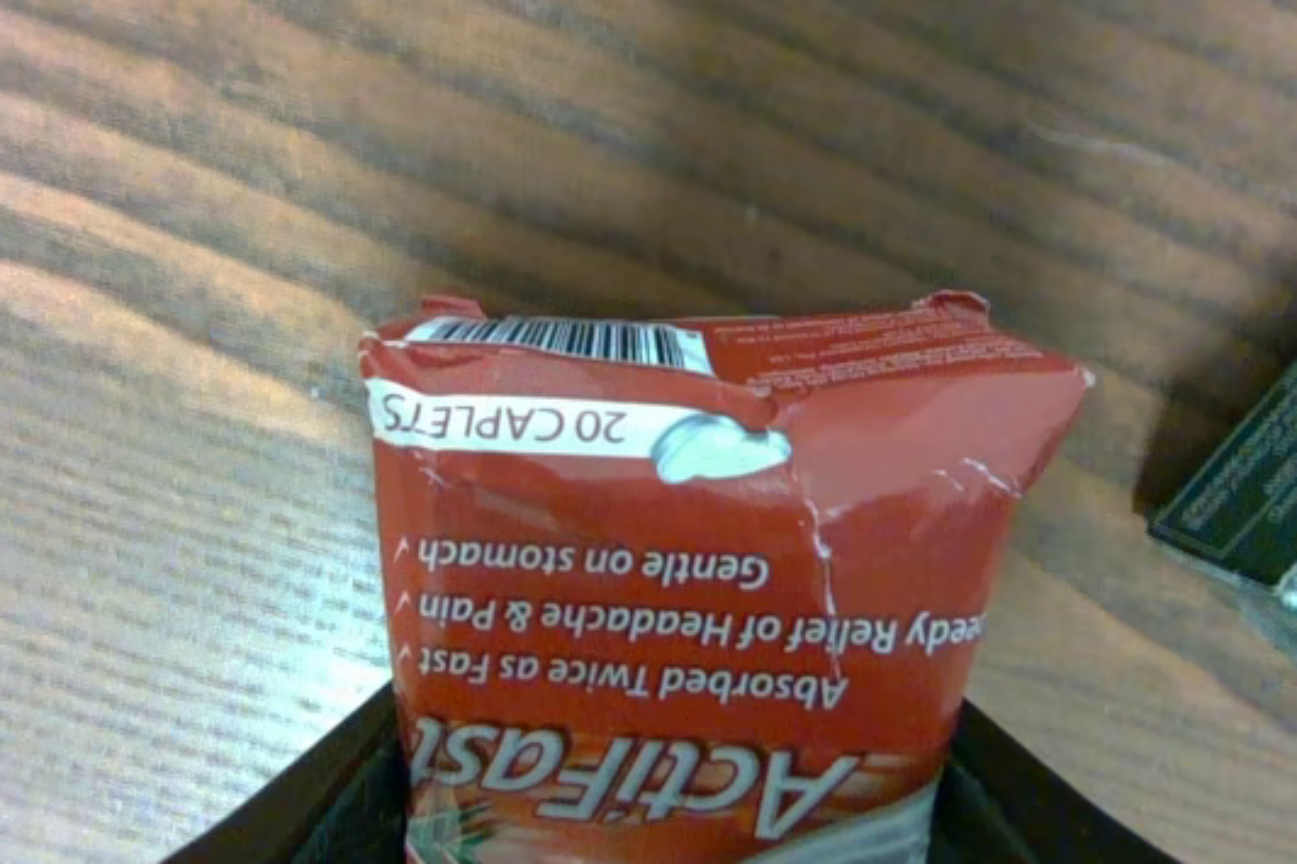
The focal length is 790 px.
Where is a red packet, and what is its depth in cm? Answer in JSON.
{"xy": [699, 497], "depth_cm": 7.0}
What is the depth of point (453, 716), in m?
0.074
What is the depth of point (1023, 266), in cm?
10.9
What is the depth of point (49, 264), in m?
0.105
